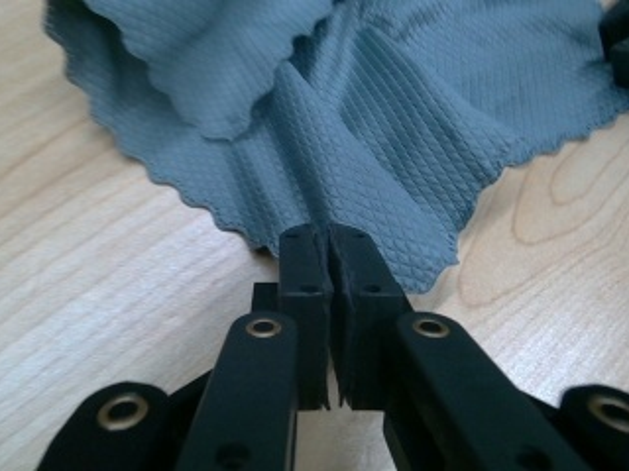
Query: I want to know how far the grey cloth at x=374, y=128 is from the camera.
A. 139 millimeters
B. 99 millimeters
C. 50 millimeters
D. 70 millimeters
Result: A
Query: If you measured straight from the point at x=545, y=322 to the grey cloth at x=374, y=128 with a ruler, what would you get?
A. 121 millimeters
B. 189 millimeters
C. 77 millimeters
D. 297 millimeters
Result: C
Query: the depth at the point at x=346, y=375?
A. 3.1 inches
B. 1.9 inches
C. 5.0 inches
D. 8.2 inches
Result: A
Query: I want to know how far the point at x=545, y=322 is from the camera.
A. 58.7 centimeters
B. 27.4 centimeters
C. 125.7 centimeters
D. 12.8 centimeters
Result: D
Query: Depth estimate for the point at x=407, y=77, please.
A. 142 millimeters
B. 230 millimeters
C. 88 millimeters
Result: A
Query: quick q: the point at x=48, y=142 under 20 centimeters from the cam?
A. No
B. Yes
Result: B
